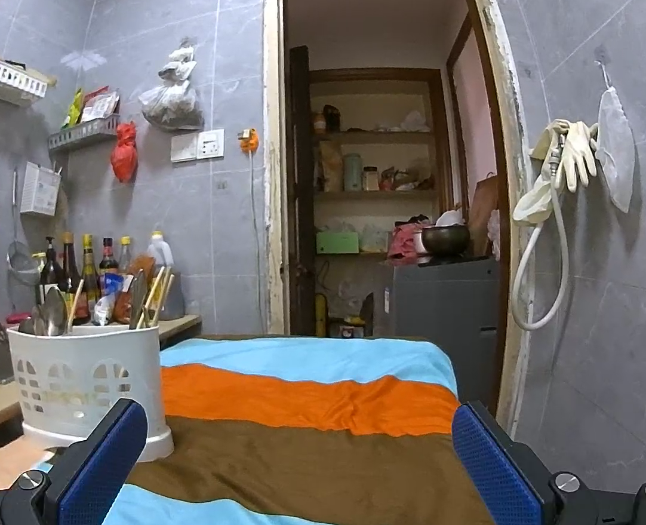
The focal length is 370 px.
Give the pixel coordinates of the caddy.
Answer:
[87, 381]

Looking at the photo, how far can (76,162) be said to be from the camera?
1.06 metres

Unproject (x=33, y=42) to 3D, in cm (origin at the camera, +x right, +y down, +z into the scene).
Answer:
(-94.8, -79.0, 78.3)

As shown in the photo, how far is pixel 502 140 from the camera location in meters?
1.01

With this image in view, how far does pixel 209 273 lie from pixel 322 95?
177.0 centimetres

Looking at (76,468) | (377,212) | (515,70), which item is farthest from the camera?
(377,212)

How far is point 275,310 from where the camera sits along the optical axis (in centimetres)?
102.9

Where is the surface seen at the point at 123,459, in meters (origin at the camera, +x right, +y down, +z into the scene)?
(-0.055, 0.054, 0.080)

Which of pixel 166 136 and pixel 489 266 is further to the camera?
pixel 489 266

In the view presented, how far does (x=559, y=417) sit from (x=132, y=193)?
4.793ft

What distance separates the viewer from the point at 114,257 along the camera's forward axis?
104.1 centimetres

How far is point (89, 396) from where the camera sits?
27.3 centimetres

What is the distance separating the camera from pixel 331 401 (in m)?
0.45

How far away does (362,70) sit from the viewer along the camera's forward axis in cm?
216.3

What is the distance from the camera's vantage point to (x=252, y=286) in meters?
1.03

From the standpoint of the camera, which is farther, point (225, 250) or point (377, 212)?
point (377, 212)

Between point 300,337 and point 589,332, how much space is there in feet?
2.38

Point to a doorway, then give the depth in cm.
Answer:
[382, 196], 230.7 cm

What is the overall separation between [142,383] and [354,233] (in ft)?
6.30
